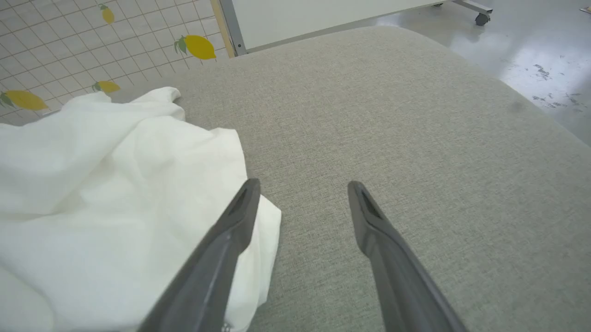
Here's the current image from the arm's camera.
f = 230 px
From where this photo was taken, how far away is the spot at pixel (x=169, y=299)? 5.6 cm
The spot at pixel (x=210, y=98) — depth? 27.8 cm
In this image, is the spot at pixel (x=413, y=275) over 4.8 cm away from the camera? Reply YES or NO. YES
